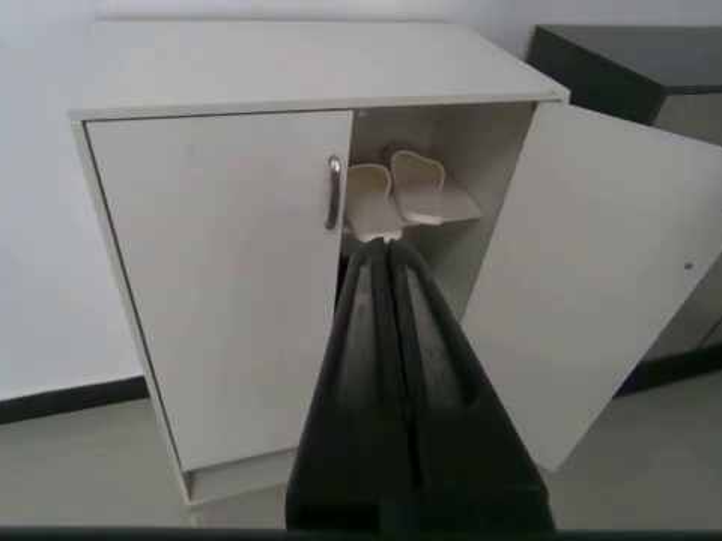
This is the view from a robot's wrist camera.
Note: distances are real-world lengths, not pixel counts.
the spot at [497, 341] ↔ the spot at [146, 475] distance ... 79 cm
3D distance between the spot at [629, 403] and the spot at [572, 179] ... 95 cm
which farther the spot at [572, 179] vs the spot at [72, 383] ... the spot at [72, 383]
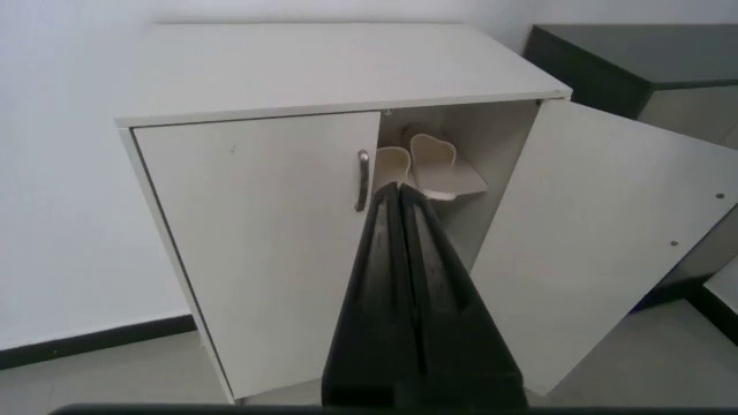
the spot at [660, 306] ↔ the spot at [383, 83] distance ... 145 cm
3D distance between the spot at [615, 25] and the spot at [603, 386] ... 101 cm
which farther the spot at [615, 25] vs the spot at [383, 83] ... the spot at [615, 25]
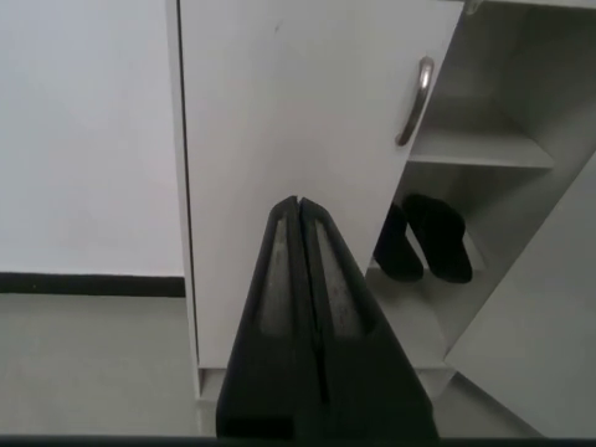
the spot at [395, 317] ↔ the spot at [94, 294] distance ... 77 cm
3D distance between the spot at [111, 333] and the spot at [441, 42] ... 95 cm
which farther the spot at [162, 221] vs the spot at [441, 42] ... the spot at [162, 221]
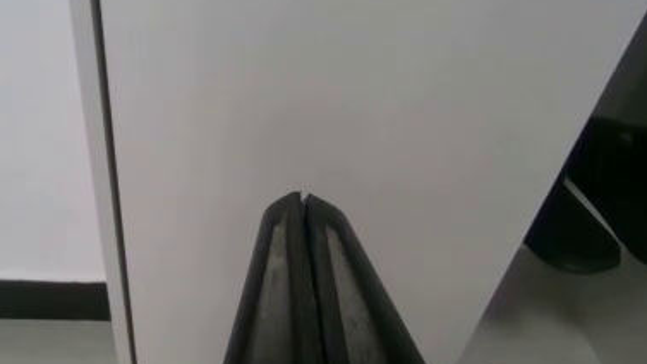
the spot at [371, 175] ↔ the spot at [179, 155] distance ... 11 cm
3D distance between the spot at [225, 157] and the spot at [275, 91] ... 5 cm
